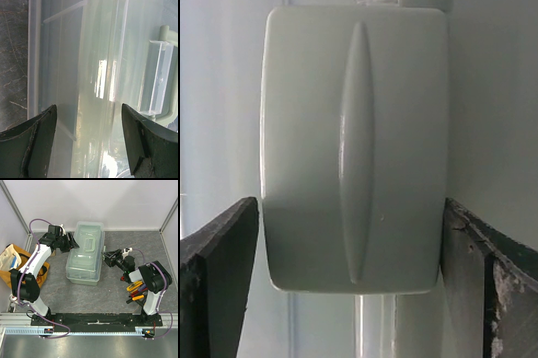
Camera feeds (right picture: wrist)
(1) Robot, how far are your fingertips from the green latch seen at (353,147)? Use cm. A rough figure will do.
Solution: It measures 3 cm.
